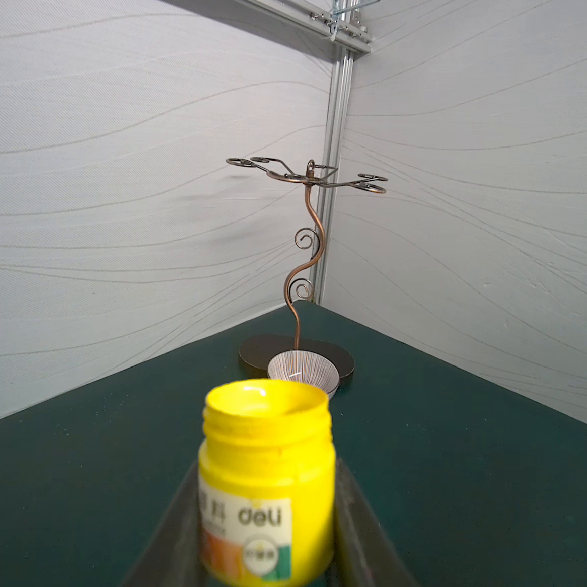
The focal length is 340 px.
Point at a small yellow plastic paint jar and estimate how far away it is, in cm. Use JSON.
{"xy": [266, 455], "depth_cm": 6.9}
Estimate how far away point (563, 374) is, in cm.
58.3
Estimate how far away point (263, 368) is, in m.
0.593
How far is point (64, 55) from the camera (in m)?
0.421
